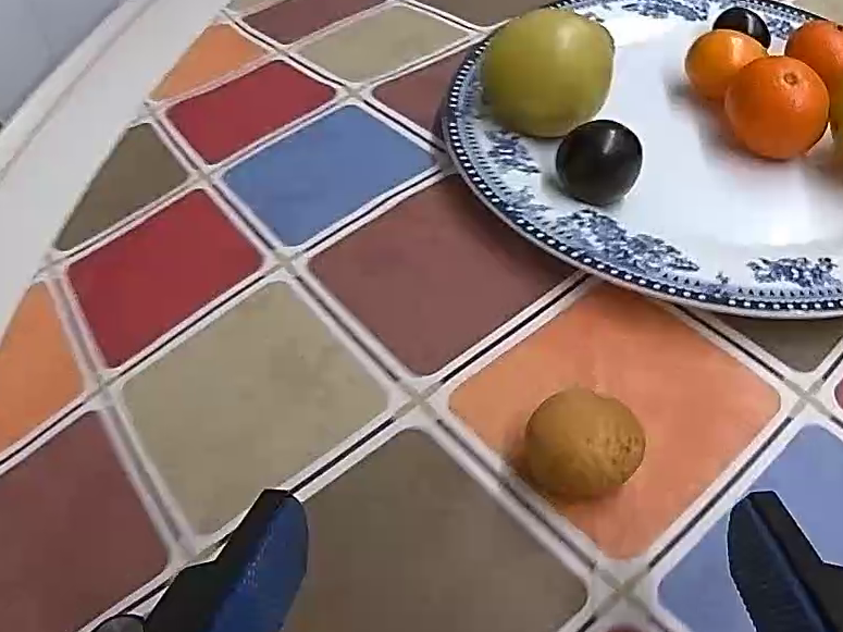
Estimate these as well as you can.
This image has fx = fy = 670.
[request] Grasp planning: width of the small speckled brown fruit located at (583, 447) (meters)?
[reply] 0.027
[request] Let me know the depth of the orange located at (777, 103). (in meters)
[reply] 0.217
